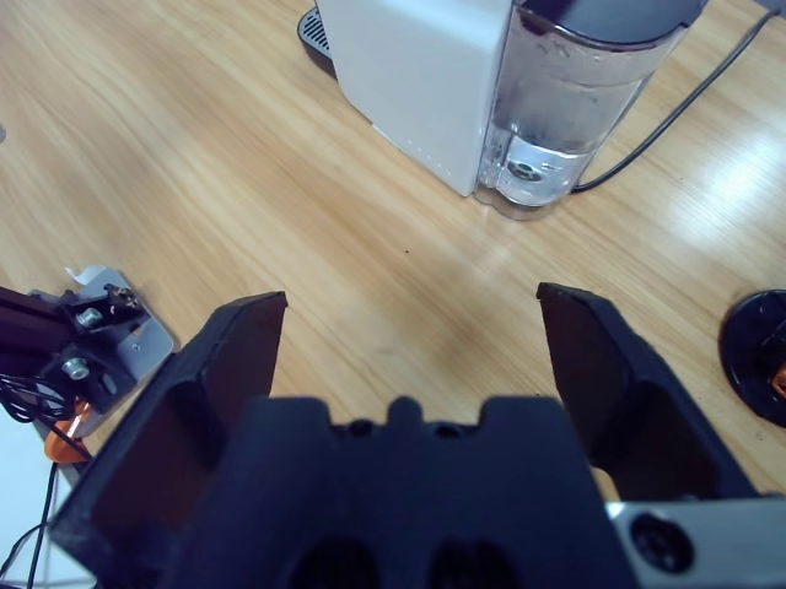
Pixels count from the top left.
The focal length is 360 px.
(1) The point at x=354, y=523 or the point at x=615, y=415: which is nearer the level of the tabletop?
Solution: the point at x=615, y=415
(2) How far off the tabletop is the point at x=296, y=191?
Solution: 0 mm
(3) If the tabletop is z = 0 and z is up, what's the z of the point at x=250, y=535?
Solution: 250 mm
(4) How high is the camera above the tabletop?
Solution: 297 mm
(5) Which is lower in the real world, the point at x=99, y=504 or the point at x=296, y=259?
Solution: the point at x=296, y=259
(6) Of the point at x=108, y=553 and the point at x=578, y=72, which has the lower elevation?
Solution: the point at x=578, y=72
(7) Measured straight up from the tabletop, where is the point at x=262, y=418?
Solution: 239 mm
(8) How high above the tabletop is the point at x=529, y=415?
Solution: 238 mm
